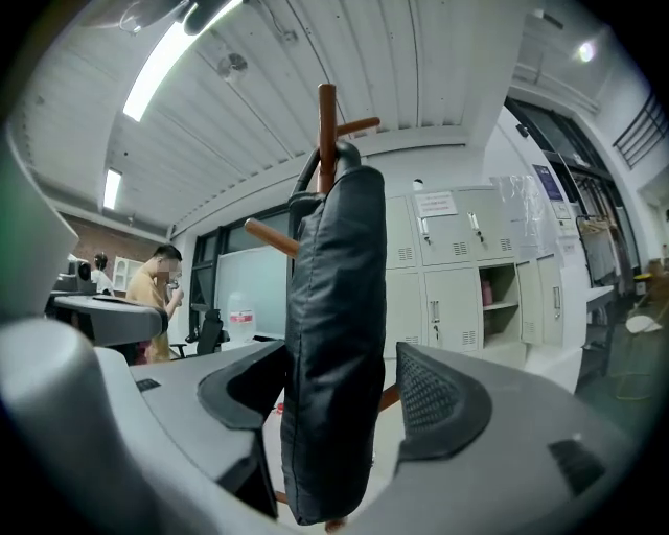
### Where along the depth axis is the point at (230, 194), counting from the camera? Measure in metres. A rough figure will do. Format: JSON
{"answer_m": 2.07}

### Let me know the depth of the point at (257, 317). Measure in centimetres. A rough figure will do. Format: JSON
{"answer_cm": 199}

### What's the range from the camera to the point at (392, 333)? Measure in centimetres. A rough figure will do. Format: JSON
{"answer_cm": 72}

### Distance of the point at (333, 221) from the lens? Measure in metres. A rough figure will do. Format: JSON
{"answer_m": 0.09}

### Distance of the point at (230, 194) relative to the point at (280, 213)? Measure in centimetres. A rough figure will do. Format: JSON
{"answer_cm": 89}

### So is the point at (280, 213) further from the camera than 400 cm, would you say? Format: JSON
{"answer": false}

